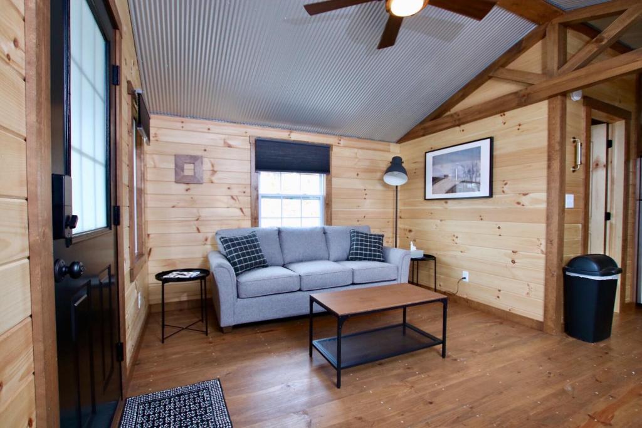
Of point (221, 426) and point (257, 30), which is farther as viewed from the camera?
point (257, 30)

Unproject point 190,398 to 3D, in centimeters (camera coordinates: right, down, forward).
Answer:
(-79, 112, 185)

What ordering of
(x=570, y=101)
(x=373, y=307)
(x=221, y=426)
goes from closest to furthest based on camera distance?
(x=221, y=426) → (x=373, y=307) → (x=570, y=101)

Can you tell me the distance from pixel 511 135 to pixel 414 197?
5.09 feet

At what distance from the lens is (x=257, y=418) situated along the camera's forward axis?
167 centimetres

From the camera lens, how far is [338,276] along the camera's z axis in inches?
127

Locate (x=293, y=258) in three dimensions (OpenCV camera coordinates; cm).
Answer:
(-33, 53, 362)

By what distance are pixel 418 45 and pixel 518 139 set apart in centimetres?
138

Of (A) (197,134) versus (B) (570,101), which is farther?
(A) (197,134)

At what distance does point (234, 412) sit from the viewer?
68.0 inches

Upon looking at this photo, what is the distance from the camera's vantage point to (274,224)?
4035 millimetres

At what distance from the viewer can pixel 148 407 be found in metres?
1.76

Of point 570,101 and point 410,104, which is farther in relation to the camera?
point 410,104

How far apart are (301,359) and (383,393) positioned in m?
0.69

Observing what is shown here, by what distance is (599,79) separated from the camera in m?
2.44

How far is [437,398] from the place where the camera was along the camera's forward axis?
72.8 inches

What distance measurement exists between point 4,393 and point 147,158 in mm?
3137

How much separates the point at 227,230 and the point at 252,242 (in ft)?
1.37

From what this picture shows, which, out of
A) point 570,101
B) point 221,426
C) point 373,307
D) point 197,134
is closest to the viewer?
point 221,426

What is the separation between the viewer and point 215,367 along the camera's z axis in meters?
2.21

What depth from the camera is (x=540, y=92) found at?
9.33 feet

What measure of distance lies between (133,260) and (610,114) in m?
4.71

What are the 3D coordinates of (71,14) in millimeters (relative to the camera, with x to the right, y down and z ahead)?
(-917, -734, 1121)
